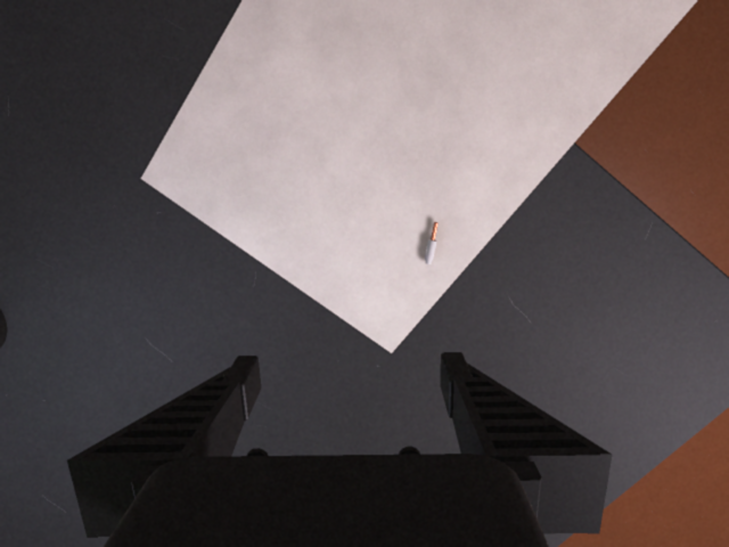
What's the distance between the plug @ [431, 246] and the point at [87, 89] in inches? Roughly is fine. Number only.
14
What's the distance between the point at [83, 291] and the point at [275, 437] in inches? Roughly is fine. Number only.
10
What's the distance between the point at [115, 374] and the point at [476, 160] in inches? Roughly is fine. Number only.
18
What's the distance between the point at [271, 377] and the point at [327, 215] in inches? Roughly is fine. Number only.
8
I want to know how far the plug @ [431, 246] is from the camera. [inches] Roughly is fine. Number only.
17
